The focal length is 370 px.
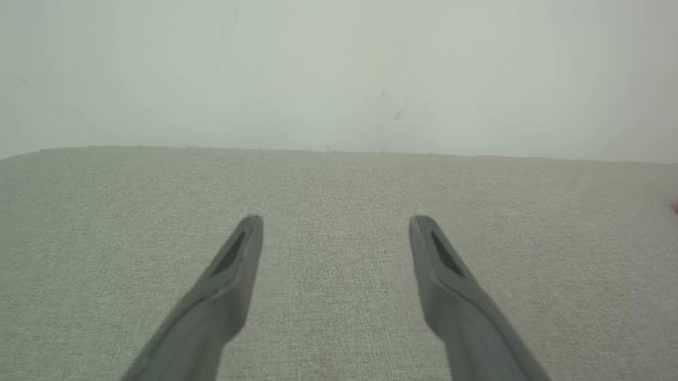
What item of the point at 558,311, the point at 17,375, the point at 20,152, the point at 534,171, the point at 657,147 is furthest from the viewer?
the point at 657,147

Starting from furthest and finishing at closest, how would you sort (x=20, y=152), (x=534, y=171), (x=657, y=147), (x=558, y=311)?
(x=657, y=147) > (x=20, y=152) > (x=534, y=171) > (x=558, y=311)

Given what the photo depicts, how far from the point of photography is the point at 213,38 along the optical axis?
0.510 m

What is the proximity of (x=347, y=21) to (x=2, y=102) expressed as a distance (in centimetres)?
50.7

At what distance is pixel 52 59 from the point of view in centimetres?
48.7

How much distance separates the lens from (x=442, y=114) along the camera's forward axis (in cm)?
62.3

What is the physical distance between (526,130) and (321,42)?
396 millimetres

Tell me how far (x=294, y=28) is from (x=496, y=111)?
0.364 metres

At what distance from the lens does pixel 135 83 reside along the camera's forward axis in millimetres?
521

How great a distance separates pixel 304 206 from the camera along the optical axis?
32.1 cm

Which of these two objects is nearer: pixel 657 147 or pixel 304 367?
pixel 304 367

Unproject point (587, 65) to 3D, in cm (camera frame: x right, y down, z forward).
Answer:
(41.5, -21.0, 61.9)

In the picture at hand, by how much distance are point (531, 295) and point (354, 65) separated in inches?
16.31

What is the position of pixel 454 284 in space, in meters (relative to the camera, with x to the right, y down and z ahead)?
(0.024, 0.020, 0.077)

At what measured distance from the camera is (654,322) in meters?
0.253

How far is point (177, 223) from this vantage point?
11.33 inches

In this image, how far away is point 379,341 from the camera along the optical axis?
8.55 inches

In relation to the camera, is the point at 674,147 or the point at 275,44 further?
the point at 674,147

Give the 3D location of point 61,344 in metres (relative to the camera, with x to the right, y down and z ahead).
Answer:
(-0.154, 0.086, 0.197)

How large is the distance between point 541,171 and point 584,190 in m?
0.053

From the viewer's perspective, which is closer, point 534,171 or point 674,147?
point 534,171

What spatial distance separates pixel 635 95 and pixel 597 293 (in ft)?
1.906

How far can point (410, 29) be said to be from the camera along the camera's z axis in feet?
1.791
